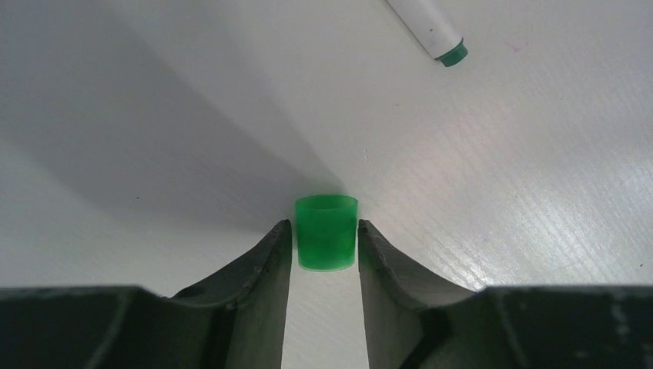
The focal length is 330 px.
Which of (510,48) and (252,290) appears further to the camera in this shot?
(510,48)

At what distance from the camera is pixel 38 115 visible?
0.407 ft

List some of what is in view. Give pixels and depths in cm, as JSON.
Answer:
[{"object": "white pen", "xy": [435, 31], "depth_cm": 12.3}, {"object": "small green pen cap", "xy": [326, 243], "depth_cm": 13.7}]

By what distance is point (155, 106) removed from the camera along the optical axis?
0.128 metres

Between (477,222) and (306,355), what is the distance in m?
0.114

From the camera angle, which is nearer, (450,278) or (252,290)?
(252,290)

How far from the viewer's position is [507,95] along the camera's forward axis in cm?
14.2

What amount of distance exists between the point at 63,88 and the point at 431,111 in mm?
144

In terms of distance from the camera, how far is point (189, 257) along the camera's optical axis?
151 mm

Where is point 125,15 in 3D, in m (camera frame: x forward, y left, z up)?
(0.116, 0.072, 0.061)

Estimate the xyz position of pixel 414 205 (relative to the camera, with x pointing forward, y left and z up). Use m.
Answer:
(0.155, -0.040, -0.009)

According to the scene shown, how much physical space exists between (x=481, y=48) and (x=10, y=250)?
216mm

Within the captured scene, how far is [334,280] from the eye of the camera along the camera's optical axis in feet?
0.538

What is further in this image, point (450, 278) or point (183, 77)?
point (450, 278)

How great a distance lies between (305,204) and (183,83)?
67 mm

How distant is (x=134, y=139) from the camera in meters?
0.131

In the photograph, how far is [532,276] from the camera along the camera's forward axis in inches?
6.99

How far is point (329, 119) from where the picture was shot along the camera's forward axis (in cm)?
13.7
